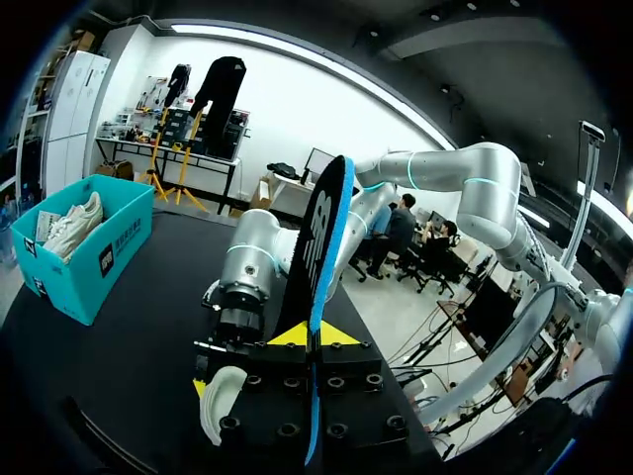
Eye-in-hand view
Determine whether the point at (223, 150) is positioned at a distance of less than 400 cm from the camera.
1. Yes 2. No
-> 1.
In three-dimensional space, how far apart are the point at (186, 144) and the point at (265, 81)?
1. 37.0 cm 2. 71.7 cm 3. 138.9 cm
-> 3.
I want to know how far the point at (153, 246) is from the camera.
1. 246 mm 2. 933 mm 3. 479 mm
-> 3.
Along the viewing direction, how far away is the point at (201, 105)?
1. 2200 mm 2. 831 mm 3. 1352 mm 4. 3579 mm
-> 3.
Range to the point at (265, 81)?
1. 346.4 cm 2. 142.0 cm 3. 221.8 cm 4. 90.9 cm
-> 3.
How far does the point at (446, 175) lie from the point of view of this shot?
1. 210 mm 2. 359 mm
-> 2.
